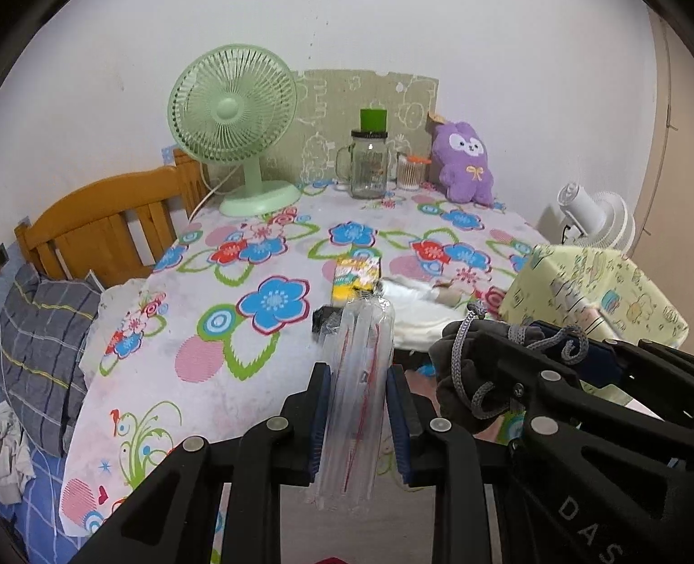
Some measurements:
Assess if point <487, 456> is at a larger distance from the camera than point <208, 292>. no
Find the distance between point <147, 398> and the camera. 0.194 m
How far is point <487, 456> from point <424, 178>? 0.697 m
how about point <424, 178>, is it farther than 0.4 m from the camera yes
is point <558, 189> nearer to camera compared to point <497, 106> no
